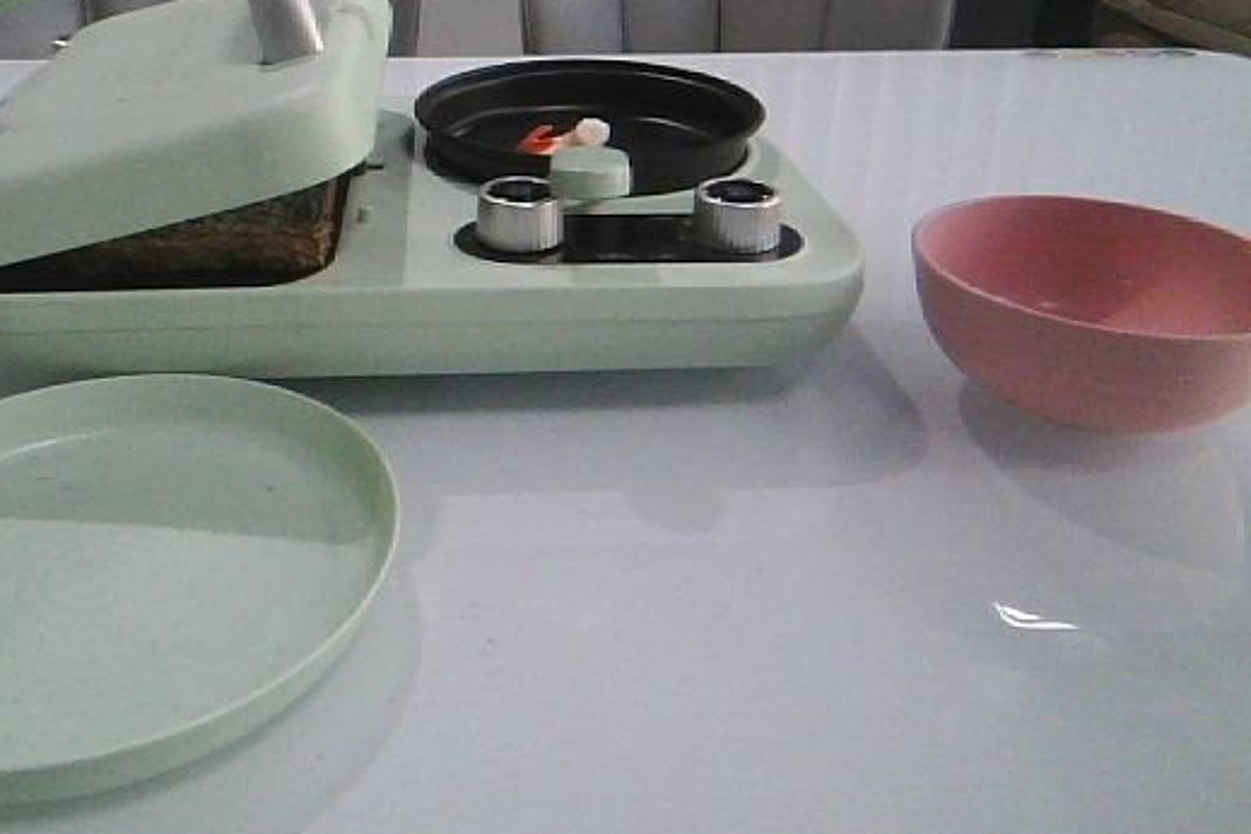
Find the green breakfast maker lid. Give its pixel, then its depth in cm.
(179, 119), 40.6 cm
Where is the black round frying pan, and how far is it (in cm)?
(680, 128), 61.2 cm
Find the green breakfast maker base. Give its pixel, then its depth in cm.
(413, 290), 42.7 cm
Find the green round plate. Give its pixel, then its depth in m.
(90, 586), 0.353 m
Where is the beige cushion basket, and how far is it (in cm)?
(1179, 6), 160.5 cm
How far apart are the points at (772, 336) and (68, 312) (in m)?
0.25
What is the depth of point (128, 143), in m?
0.40
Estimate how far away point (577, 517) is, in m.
0.40
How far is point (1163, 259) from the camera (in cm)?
48.2
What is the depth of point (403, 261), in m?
0.45
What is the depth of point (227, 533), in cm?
37.9
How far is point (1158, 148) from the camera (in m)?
0.76
